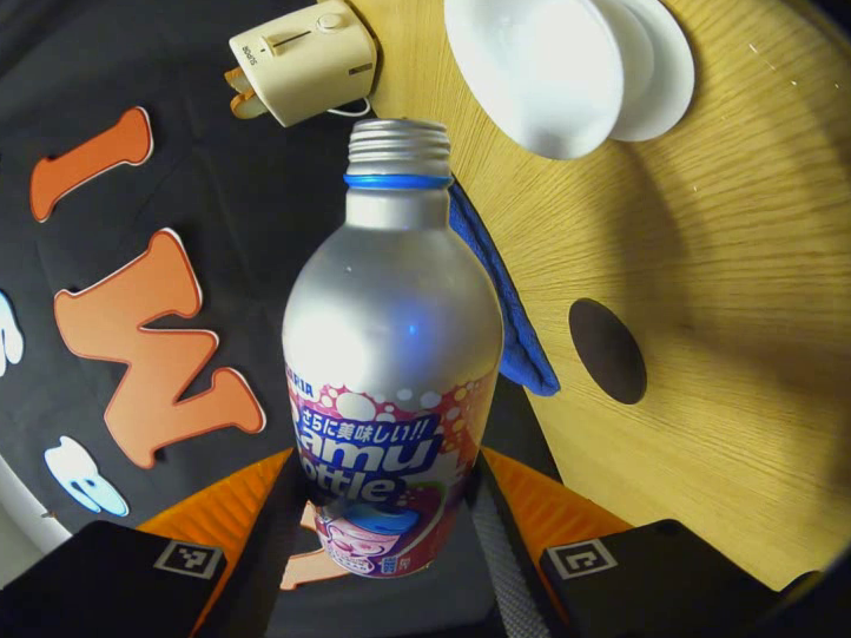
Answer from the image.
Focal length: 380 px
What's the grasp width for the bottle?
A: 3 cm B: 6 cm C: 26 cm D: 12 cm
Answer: B
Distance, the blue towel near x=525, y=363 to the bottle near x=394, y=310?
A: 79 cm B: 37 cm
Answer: B
